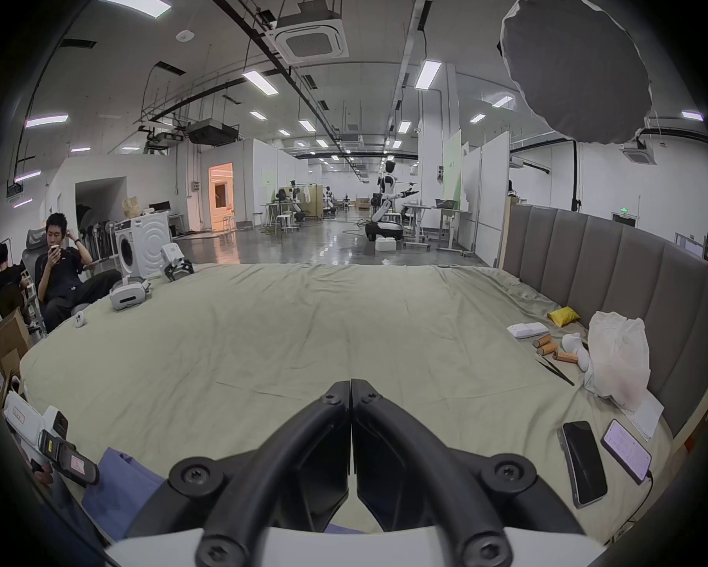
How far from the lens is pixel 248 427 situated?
25.8 cm

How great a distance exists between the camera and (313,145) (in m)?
6.528

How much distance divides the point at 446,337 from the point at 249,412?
0.437 m

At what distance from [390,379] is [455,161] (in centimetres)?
405.4

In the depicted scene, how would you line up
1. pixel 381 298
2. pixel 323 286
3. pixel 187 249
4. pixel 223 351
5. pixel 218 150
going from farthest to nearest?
pixel 218 150 > pixel 187 249 > pixel 323 286 > pixel 381 298 > pixel 223 351

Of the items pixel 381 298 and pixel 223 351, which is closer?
pixel 223 351

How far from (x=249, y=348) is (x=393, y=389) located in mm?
308

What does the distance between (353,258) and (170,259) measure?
8.119 ft

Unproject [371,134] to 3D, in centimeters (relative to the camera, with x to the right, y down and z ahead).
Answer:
(60.4, -504.8, 642.2)

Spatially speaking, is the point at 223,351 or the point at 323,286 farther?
the point at 323,286

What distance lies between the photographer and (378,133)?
21.143 ft

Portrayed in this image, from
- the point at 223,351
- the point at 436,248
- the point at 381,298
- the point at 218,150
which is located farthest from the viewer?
the point at 218,150

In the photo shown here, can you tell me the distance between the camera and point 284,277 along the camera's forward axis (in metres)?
0.862

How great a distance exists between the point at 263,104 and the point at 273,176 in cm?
250.2

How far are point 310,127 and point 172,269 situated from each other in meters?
7.327

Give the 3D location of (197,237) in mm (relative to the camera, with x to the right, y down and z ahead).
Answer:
(-4514, -1329, 5299)

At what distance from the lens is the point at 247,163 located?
5.740 meters

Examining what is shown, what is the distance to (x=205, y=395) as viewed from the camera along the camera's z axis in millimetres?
297

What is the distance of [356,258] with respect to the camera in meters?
3.133

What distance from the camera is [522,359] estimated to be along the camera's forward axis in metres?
0.384

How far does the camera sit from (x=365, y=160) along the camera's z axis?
20.954 feet

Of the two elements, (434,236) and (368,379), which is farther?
(434,236)

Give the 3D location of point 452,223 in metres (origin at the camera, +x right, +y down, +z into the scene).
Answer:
(1.814, -1.102, 3.737)
